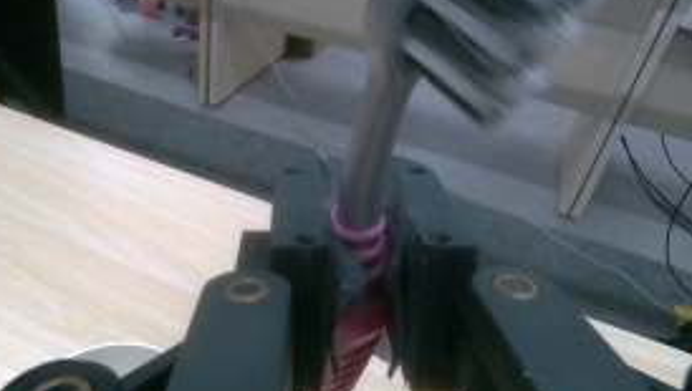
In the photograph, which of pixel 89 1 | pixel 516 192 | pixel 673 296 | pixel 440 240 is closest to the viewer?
pixel 440 240

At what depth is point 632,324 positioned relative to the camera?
1360 millimetres

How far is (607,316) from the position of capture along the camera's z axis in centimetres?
136.5

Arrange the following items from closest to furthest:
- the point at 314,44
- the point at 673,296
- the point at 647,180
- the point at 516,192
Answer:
the point at 673,296 < the point at 516,192 < the point at 647,180 < the point at 314,44

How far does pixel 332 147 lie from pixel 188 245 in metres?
1.299

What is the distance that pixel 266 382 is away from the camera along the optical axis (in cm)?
5.4

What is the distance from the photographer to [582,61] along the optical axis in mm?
1390

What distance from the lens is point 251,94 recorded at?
6.188ft

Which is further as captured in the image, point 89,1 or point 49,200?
point 89,1

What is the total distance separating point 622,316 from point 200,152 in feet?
3.842

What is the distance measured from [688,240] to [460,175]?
0.639m

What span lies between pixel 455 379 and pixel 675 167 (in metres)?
2.113

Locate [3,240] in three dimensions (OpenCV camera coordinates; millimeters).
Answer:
(-248, 33, 380)

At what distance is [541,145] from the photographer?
1.954m

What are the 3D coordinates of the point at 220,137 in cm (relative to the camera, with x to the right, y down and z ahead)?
(-38.3, -17.8, 164.4)

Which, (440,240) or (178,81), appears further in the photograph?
(178,81)

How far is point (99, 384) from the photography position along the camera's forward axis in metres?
0.055

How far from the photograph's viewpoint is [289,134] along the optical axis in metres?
1.717

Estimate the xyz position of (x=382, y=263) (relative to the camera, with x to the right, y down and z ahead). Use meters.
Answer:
(0.006, 0.011, 0.089)

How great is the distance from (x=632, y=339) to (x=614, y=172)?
1.612 metres

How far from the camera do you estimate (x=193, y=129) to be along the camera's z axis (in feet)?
5.428

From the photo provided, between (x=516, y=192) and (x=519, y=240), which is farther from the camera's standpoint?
(x=516, y=192)

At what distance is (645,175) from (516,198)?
514mm
